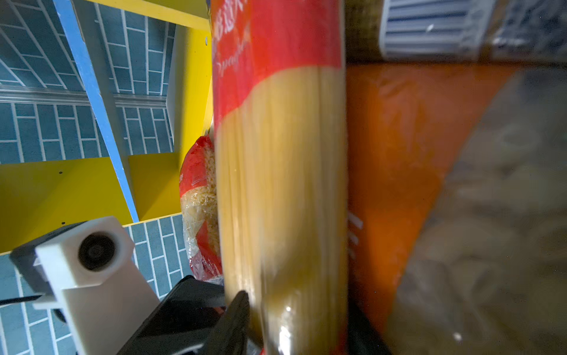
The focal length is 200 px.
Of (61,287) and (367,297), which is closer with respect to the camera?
(367,297)

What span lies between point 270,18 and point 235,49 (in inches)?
0.81

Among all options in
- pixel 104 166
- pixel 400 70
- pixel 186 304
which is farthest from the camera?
pixel 104 166

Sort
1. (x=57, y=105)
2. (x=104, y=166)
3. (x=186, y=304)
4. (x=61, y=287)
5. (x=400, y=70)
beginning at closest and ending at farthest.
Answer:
1. (x=400, y=70)
2. (x=61, y=287)
3. (x=186, y=304)
4. (x=104, y=166)
5. (x=57, y=105)

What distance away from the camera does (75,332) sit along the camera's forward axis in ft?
0.349

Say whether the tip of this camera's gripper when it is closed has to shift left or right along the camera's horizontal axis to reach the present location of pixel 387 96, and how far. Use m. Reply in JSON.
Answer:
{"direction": "right", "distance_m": 0.032}

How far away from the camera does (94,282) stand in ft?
0.344

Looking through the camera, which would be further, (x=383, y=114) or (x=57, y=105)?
(x=57, y=105)

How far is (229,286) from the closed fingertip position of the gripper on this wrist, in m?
0.027

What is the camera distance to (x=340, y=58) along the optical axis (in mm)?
64

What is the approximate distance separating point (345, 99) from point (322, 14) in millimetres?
25

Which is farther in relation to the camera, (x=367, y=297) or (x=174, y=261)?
(x=174, y=261)

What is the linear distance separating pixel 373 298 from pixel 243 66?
90 millimetres

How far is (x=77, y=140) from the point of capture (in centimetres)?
63.5

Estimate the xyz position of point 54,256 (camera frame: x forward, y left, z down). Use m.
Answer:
(0.093, 0.109, 0.031)

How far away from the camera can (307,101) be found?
0.061 meters

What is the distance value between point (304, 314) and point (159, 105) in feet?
2.996

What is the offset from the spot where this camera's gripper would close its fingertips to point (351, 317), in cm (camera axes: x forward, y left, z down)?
(-2.0, -2.4, -0.5)

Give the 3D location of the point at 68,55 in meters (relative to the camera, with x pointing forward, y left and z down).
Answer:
(0.502, 0.548, -0.304)

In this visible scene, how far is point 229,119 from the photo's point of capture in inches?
3.37

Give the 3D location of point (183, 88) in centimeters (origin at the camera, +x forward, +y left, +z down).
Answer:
(41.5, 21.7, -18.6)

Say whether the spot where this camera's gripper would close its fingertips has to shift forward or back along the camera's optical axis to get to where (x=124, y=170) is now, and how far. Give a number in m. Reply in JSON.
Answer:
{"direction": "forward", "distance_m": 0.256}

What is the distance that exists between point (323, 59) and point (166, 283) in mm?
874

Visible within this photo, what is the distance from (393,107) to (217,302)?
0.413ft

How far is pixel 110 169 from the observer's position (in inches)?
21.90

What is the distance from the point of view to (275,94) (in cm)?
6.4

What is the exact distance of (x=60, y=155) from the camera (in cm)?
60.8
